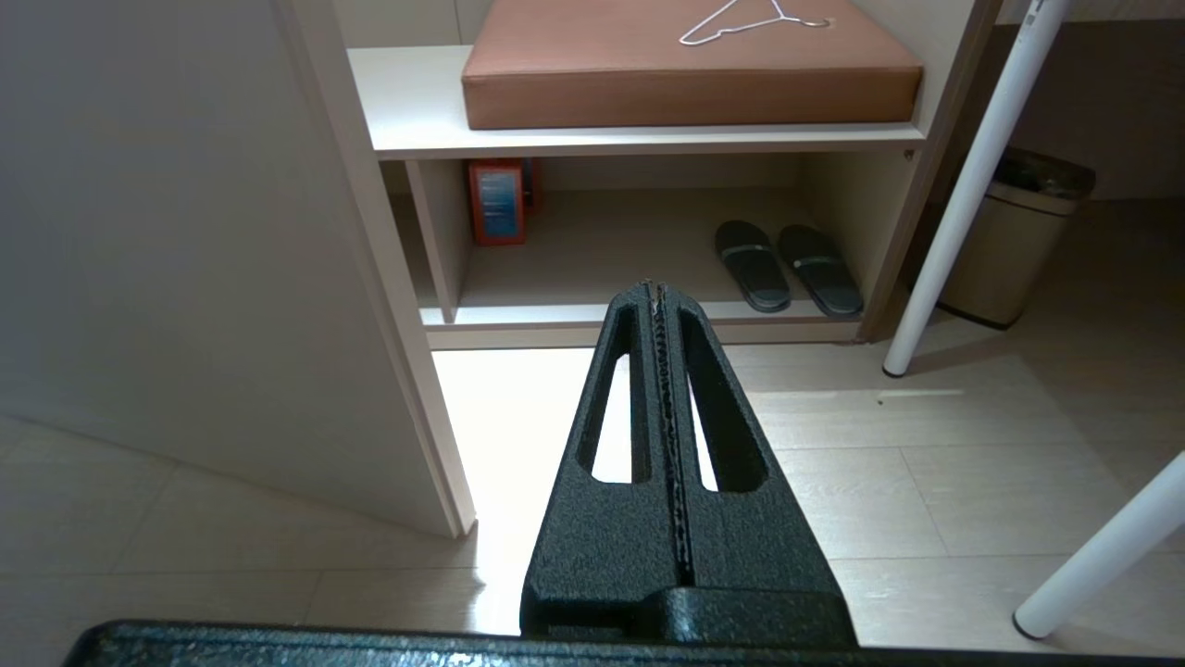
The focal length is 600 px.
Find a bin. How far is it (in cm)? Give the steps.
Pixel: (1039, 188)
Opposite edges: (981, 322), (1053, 159)
Apparent size = √((1053 - 981)² + (322 - 159)²) = 178 px
Real size ≈ 31.2 cm
Depth = focal length · real size / apparent size = 600 · 31.2 / 178 = 105.2 cm
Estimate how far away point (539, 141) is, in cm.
90.1
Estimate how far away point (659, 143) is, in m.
0.890
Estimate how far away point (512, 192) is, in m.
1.231
